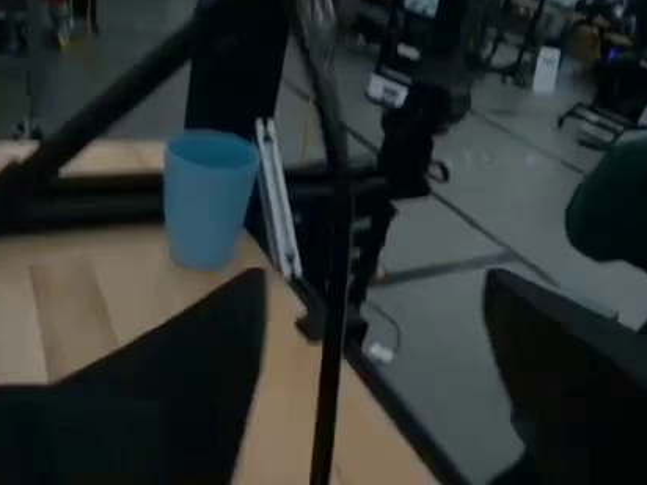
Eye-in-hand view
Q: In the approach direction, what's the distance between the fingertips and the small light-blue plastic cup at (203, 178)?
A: 29.5cm.
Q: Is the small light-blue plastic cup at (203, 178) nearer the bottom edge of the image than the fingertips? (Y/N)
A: N.
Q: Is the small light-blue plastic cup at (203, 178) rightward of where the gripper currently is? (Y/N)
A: N.
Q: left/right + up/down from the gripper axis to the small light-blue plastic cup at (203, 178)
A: 11.9cm to the left, then 6.2cm down.
